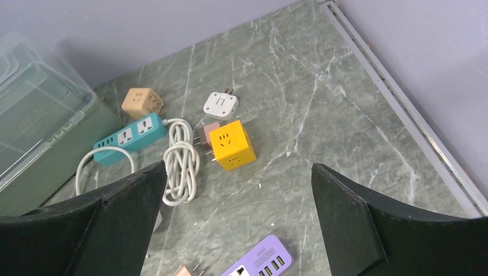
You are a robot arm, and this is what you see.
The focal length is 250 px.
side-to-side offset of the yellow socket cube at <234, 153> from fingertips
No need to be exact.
left 2 centimetres
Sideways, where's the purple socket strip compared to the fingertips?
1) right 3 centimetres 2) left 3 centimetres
1
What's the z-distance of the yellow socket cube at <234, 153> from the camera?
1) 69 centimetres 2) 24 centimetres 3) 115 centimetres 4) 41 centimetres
4
